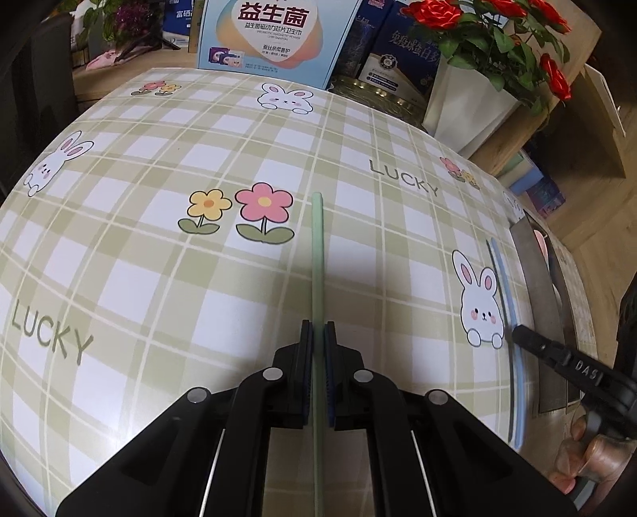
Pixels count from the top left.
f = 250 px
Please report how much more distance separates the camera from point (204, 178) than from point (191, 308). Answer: Depth difference is 4.5cm.
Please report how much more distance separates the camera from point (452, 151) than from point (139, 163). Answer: Depth difference is 20.4cm.
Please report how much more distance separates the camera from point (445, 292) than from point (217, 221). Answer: Depth difference is 3.0cm.
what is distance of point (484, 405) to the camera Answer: Point (484, 405) sits about 13.8cm away.
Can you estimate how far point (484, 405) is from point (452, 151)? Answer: Estimated: 40.0cm.
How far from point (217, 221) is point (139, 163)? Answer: About 10.1cm, straight-line.
